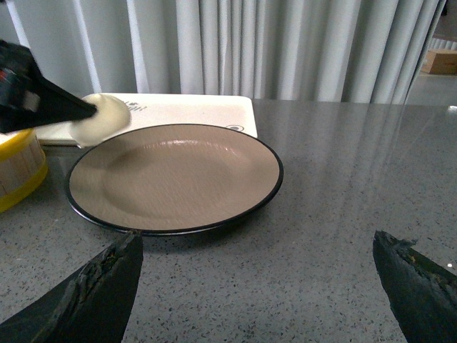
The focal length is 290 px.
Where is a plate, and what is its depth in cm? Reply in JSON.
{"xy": [178, 179], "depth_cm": 33.0}
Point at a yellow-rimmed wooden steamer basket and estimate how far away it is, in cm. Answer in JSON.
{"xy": [23, 160], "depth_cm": 32.4}
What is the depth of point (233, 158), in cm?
35.5
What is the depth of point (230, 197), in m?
0.29
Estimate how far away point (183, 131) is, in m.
0.39
